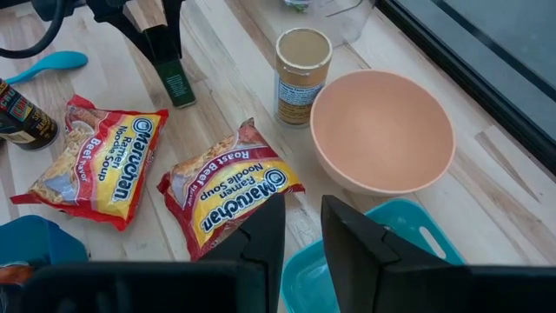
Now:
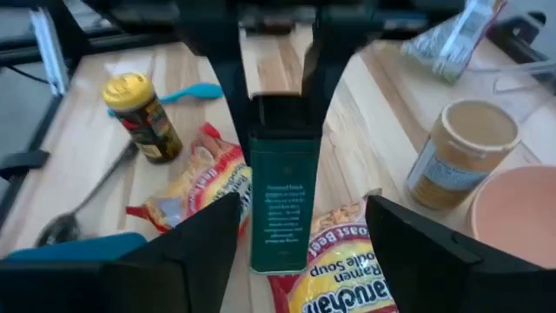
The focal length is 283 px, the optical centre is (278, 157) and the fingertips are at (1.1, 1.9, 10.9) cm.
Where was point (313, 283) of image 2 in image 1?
[204, 205]
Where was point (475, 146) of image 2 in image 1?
[301, 67]
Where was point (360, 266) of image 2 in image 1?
[239, 181]
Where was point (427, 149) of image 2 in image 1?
[276, 77]
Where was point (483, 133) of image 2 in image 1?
[308, 55]
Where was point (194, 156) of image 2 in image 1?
[72, 131]
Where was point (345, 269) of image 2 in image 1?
[227, 187]
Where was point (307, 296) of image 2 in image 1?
[202, 215]
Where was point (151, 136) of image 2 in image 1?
[13, 123]
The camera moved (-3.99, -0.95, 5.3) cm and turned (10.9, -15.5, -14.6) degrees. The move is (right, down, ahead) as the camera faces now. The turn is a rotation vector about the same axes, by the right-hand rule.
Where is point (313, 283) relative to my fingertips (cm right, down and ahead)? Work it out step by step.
Same point in image 1: (204, 205)
Lens distortion: small
Corrected for the turn = (204, 205) rotated by (-10.9, 15.5, 14.6) degrees = (263, 248)
Disparity in x = 263 - 313 = -50 px
Pixels from centre = 263 - 278 = -15 px
Depth = (focal length * move right - pixels from centre * move ahead) / disparity = (283 * (-3.99) - (-15) * 5.3) / (-50) = (-1129.17 - (-79.5)) / (-50) = -1049.67 / (-50) = 21.0 cm
Right of the camera = (x - centre x) * depth / focal length = (313 - 278) * 21.0 / 283 = 2.6 cm
Down from the camera = (y - centre y) * depth / focal length = (283 - 157) * 21.0 / 283 = 9.3 cm
Offset = (right, down, depth) - fingertips = (2.6, 9.3, 21.0) - (1.1, 1.9, 10.9) = (1.5, 7.4, 10.1) cm
Would the fingertips close on that exact spot? no
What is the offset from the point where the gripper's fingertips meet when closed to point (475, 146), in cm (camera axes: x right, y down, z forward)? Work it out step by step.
Same point in image 1: (301, 67)
Lens distortion: small
Corrected for the turn = (301, 67) rotated by (-10.9, 15.5, 14.6) degrees = (395, 138)
Disparity in x = 395 - 475 = -80 px
Pixels from centre = 395 - 278 = 117 px
Depth = (focal length * move right - pixels from centre * move ahead) / disparity = (283 * (-3.99) - 117 * 5.3) / (-80) = (-1129.17 - 620.1) / (-80) = -1749.27 / (-80) = 21.9 cm
Right of the camera ~ 15.4 cm
Down from the camera ~ -0.8 cm
Offset = (right, down, depth) - fingertips = (15.4, -0.8, 21.9) - (1.1, 1.9, 10.9) = (14.3, -2.7, 11.0) cm
Would the fingertips close on that exact spot? no
